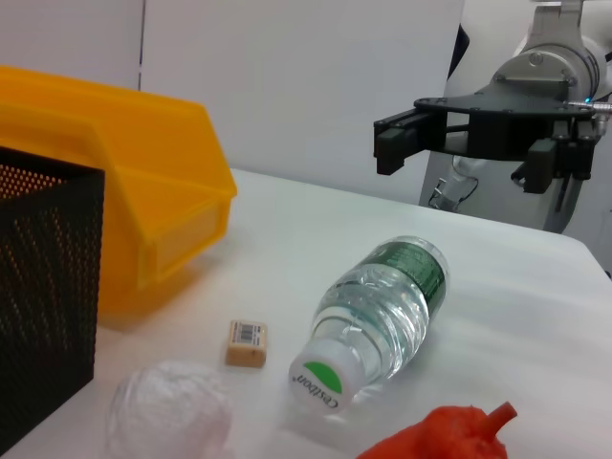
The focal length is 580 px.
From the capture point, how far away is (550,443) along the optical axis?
308mm

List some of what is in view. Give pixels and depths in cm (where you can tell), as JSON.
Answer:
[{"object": "black mesh pen holder", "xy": [43, 287]}, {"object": "yellow bin", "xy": [143, 201], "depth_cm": 45.8}, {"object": "clear bottle", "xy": [382, 311]}]

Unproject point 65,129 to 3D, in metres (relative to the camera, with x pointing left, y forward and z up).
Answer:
(0.127, 0.319, 0.056)

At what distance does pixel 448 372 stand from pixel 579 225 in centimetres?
173.4

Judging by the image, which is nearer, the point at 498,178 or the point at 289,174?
the point at 289,174

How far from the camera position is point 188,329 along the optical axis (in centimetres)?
36.3

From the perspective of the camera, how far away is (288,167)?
31.43 inches

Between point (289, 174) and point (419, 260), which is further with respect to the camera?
point (289, 174)

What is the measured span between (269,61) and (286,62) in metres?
0.02

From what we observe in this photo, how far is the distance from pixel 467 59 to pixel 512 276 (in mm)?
1980

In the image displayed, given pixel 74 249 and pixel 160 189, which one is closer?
pixel 74 249

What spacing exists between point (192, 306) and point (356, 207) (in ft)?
1.12

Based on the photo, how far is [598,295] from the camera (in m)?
0.53

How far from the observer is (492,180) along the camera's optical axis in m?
2.18

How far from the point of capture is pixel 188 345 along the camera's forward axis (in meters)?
0.34

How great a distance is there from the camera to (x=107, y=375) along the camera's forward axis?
0.30 m

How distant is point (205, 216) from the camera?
0.41 metres

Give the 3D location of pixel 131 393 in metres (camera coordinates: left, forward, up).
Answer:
(0.084, 0.293, -0.081)
